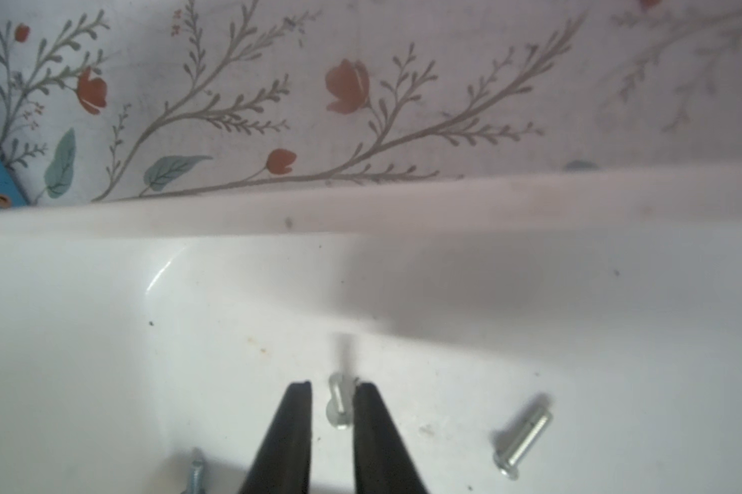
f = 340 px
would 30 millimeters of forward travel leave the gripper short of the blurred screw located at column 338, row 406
no
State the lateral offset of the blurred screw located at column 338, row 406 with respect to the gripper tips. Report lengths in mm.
Roughly 2 millimeters right for the blurred screw located at column 338, row 406.
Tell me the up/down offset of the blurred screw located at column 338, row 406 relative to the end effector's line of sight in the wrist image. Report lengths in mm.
You need 25 millimeters down.
